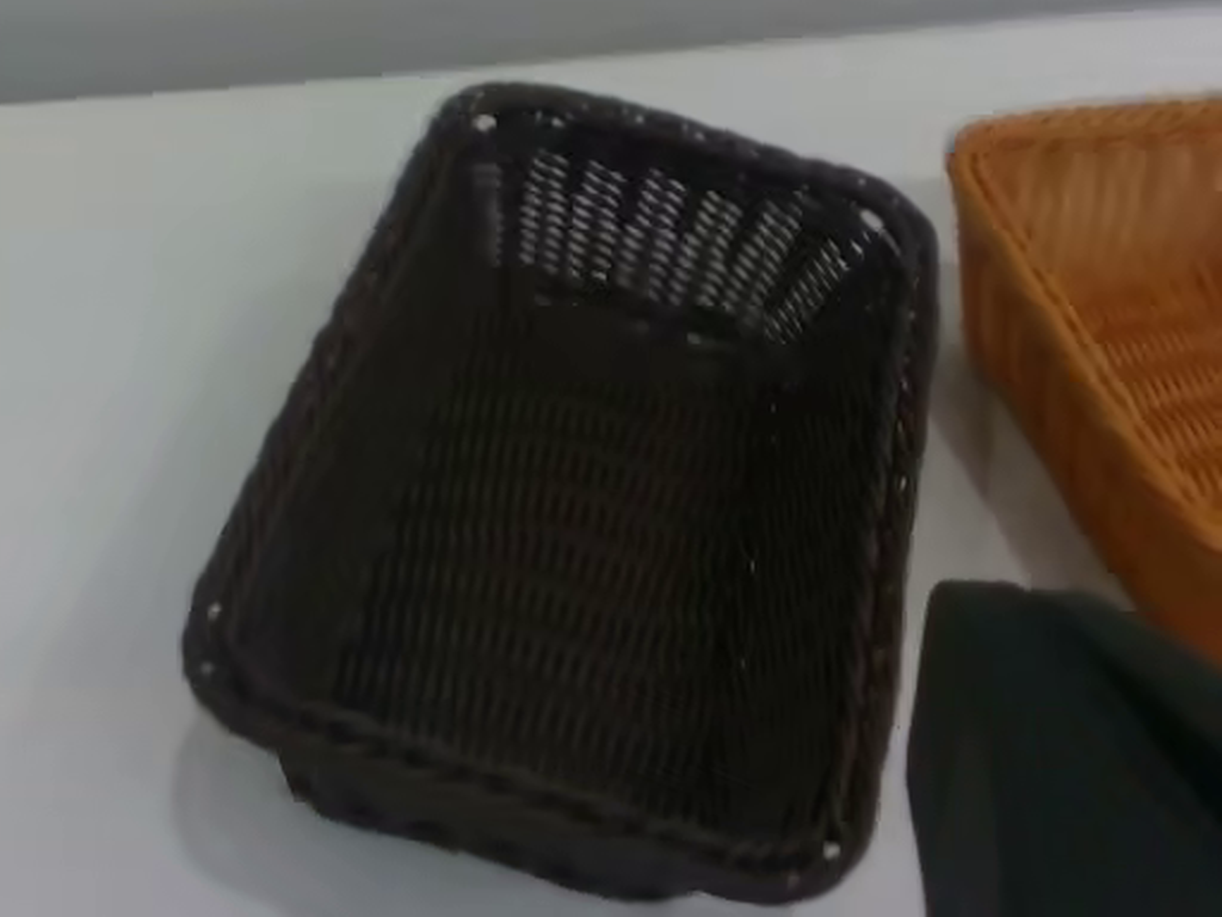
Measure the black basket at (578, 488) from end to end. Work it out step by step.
Physical size: about 29.3 cm
Edge pixels: (492, 858), (696, 124)
Size in the image = sqrt((696 - 492)^2 + (858 - 124)^2) = 762 px
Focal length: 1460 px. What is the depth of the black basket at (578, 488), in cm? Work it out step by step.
Depth = focal length * physical size / size in the image = 1460 * 29.3 / 762 = 56.1 cm
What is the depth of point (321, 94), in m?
0.752
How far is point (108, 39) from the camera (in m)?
0.791
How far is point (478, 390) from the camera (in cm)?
60.9
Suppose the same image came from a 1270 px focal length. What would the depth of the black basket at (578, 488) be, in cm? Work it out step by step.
Depth = focal length * physical size / size in the image = 1270 * 29.3 / 762 = 48.8 cm
